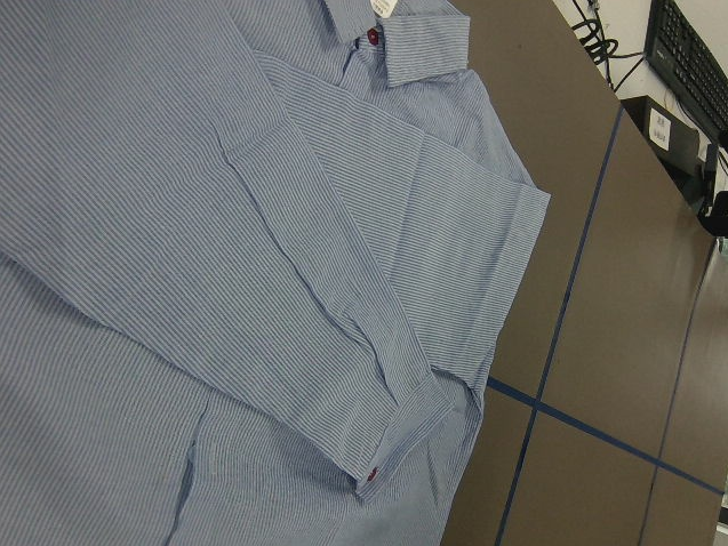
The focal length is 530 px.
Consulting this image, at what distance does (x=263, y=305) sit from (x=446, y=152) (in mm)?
221

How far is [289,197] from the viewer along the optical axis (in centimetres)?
36.9

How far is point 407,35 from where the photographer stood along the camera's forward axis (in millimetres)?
437

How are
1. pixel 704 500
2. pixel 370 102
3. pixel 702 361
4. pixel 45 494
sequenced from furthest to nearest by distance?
1. pixel 704 500
2. pixel 702 361
3. pixel 370 102
4. pixel 45 494

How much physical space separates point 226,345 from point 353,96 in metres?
0.206

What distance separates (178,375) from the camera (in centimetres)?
32.9

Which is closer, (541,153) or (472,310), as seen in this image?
(472,310)

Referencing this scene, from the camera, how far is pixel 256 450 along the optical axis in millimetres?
368

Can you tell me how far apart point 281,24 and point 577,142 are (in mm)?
407

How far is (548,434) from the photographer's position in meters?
0.623

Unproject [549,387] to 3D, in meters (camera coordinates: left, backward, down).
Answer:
(-0.216, -0.618, 0.134)

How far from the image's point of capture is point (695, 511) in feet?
3.256

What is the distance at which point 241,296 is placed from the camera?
351mm

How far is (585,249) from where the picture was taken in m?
0.655

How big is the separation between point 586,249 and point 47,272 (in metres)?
0.581

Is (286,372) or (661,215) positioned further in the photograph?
(661,215)

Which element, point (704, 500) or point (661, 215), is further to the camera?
point (704, 500)

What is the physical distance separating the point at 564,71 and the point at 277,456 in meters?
0.507

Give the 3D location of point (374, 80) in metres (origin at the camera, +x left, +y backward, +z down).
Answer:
(-0.008, -0.418, -0.151)

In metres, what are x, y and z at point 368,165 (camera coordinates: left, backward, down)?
(-0.004, -0.416, -0.084)

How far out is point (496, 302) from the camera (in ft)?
1.707

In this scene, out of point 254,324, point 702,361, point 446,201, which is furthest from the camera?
point 702,361

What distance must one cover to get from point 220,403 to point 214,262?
0.093m
